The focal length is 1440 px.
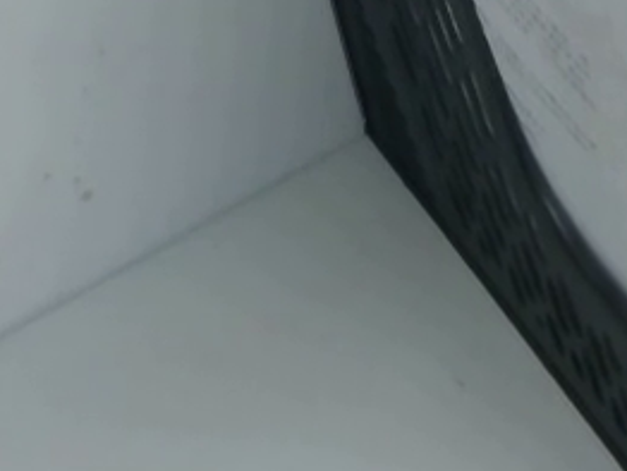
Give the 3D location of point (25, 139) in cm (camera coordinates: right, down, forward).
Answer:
(-10.2, -3.4, 52.8)

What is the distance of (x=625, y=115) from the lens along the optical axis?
1.111 ft

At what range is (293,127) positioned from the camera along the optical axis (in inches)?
23.47

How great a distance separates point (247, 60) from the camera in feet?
1.82

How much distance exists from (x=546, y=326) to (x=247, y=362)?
12.7 centimetres

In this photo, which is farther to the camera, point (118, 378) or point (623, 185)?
point (118, 378)

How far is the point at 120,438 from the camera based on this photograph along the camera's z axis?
22.20 inches

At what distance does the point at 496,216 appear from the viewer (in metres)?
0.50

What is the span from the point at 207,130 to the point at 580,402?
179mm

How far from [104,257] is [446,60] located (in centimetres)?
19.8

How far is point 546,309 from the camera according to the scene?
1.648 feet

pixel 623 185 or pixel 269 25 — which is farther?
pixel 269 25

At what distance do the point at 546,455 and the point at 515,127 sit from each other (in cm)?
14.4

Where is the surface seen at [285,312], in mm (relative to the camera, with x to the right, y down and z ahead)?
(-11, 31, 584)

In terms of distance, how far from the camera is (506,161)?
45.6 cm

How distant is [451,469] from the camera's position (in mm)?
527

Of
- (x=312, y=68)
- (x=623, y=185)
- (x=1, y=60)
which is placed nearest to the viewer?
(x=623, y=185)

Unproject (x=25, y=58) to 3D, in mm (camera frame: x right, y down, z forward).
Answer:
(-97, -59, 502)

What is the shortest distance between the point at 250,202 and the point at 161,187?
0.05m

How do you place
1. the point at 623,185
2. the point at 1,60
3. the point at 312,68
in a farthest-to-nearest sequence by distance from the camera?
the point at 312,68 > the point at 1,60 > the point at 623,185

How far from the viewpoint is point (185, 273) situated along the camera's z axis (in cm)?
60.5

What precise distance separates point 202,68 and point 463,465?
176 millimetres
